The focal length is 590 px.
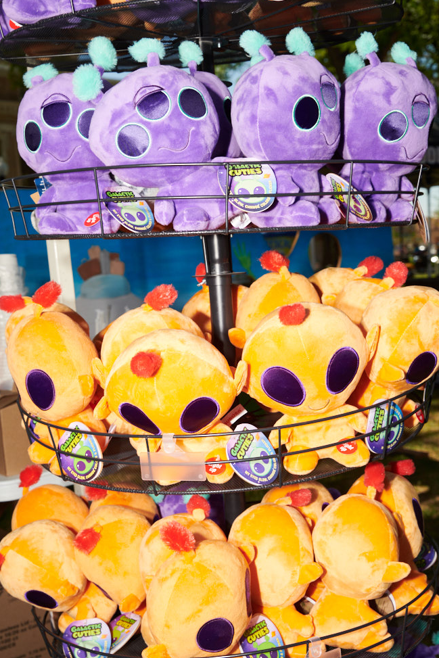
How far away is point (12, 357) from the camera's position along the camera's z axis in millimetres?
889

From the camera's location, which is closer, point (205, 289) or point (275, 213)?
point (275, 213)

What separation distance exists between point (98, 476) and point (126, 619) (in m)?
0.28

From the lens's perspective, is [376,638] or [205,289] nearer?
[376,638]

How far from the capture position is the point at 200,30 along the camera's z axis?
0.94 metres

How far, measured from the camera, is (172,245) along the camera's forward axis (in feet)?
6.21

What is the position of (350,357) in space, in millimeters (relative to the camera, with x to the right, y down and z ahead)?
(173, 37, 778)

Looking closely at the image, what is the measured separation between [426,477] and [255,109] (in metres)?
2.25

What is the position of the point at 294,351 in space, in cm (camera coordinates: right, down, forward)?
(10, 3, 76)

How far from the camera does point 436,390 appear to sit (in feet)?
13.2

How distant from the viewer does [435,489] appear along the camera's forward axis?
2.53 meters

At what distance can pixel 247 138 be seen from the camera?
2.70 ft

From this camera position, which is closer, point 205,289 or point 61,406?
point 61,406

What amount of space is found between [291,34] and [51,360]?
590mm

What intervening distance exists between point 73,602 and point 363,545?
0.49 metres

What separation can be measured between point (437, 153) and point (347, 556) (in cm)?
389

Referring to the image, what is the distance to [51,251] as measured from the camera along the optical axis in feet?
4.72

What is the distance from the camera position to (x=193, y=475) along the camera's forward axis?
2.47 feet

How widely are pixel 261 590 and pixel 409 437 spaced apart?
0.32m

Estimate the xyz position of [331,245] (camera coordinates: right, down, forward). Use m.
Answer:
(0.48, -0.36, 2.54)

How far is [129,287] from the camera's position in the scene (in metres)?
1.79

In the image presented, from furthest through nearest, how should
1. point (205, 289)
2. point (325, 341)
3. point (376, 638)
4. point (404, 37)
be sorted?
point (404, 37) > point (205, 289) > point (376, 638) > point (325, 341)

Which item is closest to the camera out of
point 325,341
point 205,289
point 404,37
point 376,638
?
point 325,341
